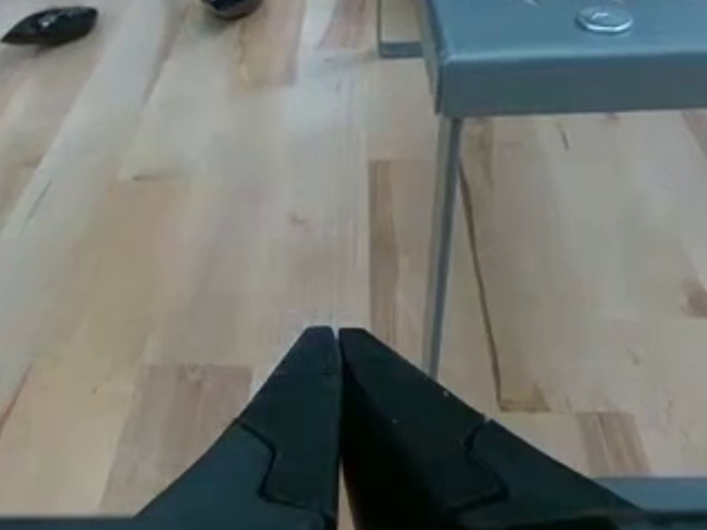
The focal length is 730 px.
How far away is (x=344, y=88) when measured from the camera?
0.43m

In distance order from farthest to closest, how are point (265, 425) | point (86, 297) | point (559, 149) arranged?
1. point (559, 149)
2. point (86, 297)
3. point (265, 425)

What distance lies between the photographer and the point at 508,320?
0.29 m

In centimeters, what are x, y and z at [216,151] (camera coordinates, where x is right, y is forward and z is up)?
(-7.4, 38.6, 6.1)

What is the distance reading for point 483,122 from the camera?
0.40 metres

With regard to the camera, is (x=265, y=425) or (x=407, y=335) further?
(x=407, y=335)

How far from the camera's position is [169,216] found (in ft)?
1.13

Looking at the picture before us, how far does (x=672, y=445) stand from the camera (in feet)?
0.82

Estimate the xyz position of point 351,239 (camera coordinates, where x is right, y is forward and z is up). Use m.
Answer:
(-0.002, 0.330, 0.012)

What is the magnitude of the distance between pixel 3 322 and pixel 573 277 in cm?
23.8

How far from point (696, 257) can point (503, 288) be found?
0.08 metres

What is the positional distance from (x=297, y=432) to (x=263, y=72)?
1.328 feet

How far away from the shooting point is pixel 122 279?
0.31 m

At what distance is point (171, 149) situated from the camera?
38.7cm

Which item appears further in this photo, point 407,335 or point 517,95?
point 407,335

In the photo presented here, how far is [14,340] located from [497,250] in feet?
0.68

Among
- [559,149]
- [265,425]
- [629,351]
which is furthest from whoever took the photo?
[559,149]

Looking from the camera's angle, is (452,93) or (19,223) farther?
(19,223)

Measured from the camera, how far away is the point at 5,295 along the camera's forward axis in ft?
1.00

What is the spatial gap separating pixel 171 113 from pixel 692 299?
11.20 inches

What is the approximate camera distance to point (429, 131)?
15.48 inches

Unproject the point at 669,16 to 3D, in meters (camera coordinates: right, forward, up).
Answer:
(0.055, 0.132, 0.043)

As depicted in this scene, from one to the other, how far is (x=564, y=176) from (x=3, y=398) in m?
0.27
